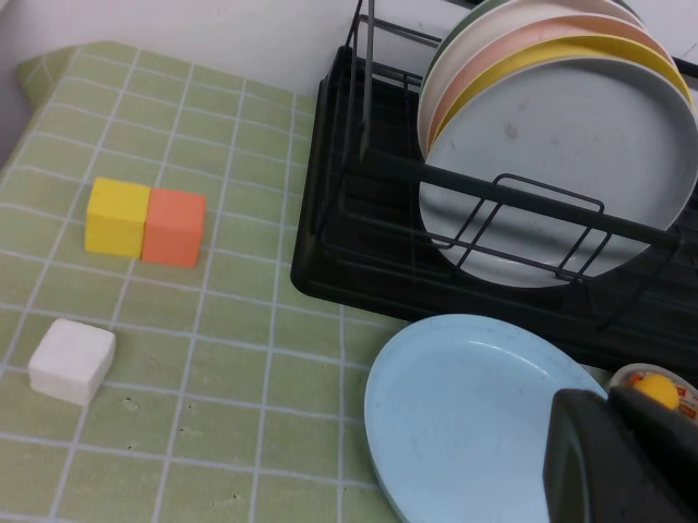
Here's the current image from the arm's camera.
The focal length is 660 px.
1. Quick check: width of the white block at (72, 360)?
Just about 3.9 cm.
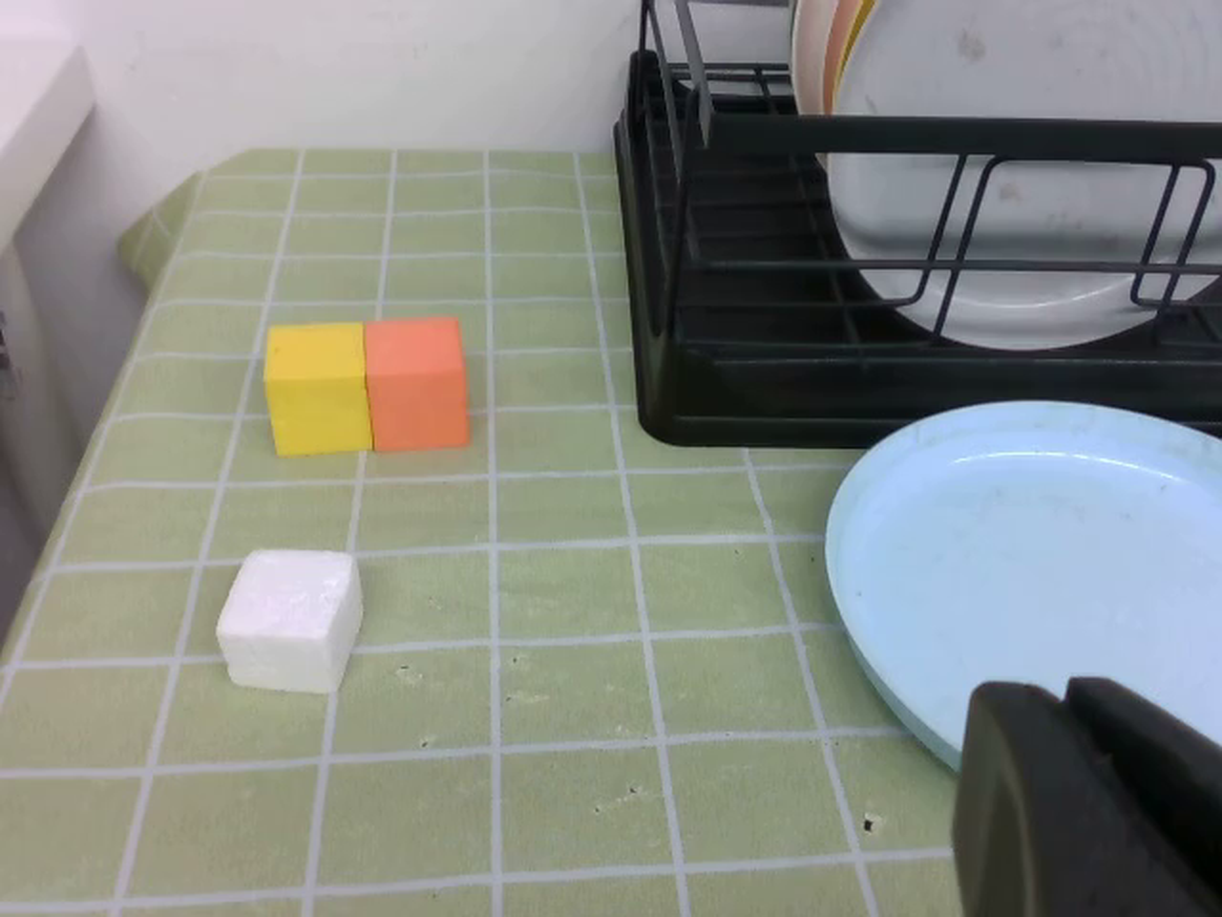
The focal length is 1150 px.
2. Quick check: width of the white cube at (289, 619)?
Just about 4.5 cm.
